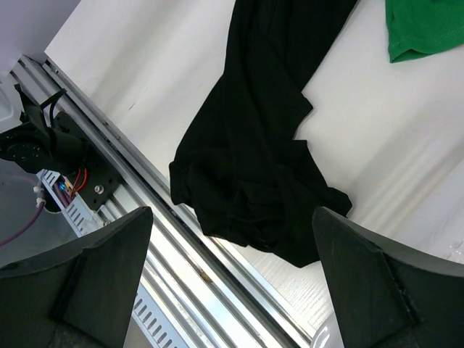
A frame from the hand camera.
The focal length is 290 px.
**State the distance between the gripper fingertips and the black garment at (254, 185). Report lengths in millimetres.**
176

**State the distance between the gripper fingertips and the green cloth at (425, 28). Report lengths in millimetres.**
321

